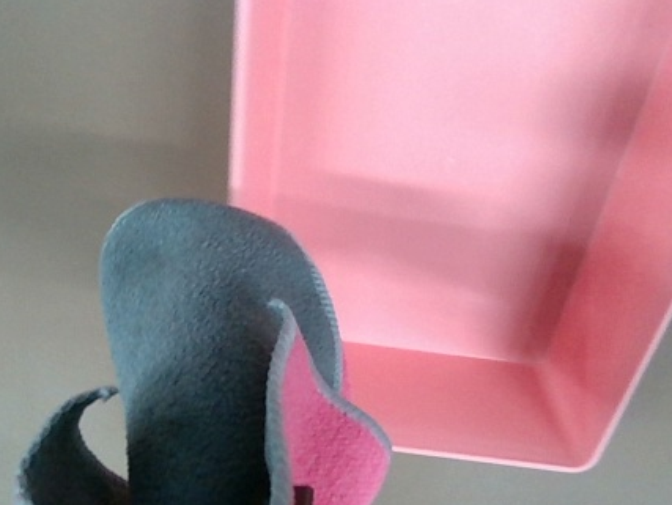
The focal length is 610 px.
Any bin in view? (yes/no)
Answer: Yes
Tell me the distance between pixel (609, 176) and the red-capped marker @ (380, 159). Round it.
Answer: I can't see the red-capped marker here.
